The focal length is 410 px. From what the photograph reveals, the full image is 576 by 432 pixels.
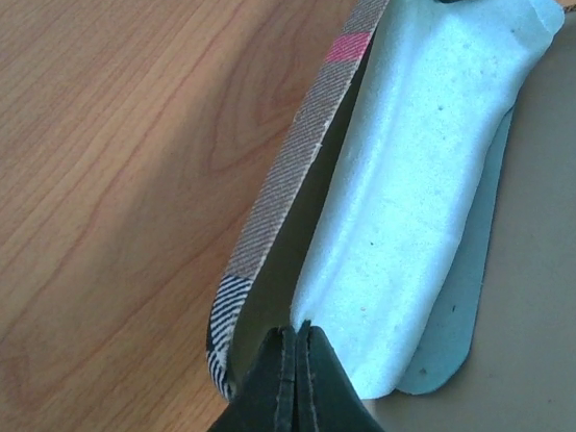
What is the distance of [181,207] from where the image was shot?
140 millimetres

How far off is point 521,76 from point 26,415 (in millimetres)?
194

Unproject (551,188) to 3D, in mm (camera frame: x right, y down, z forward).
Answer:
(81, -8, 124)

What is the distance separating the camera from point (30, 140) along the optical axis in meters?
0.142

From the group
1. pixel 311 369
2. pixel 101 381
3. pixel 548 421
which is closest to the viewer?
pixel 311 369

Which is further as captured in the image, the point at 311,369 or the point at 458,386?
the point at 458,386

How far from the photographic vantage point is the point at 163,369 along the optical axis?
0.128m

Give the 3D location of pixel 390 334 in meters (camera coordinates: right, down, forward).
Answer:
(0.030, 0.035, 0.122)

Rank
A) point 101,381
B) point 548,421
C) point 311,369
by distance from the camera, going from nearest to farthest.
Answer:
point 311,369, point 548,421, point 101,381

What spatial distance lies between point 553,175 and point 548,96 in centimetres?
2.9

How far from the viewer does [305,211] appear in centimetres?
10.7

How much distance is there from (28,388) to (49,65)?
0.368ft

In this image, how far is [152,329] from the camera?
0.131 meters

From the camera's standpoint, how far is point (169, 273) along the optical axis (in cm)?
13.5

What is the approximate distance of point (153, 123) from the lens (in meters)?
0.147

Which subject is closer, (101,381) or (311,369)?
(311,369)

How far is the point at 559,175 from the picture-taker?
0.124 meters

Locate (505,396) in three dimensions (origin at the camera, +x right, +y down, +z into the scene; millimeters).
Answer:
(60, 50, 112)

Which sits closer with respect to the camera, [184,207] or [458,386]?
[458,386]

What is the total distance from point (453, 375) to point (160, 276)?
0.096m

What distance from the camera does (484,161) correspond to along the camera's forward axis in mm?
142

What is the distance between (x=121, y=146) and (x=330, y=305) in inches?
3.64

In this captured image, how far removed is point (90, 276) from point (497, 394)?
5.04 inches
